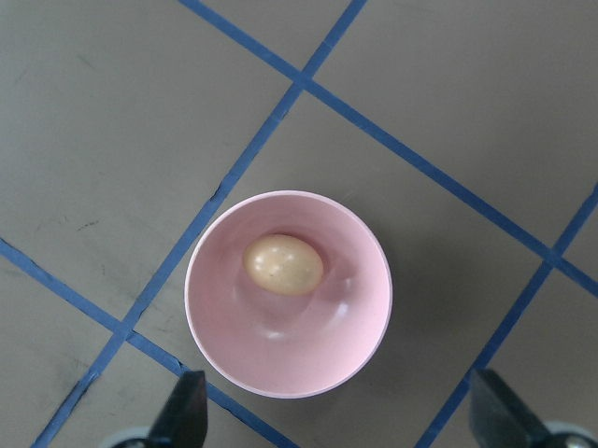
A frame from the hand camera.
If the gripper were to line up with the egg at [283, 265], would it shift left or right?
The egg at [283, 265] is positioned to the gripper's left.

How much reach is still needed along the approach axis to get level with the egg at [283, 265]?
Ignoring sideways offset, the egg at [283, 265] is ahead of the fingertips along the tool axis by 15 cm.

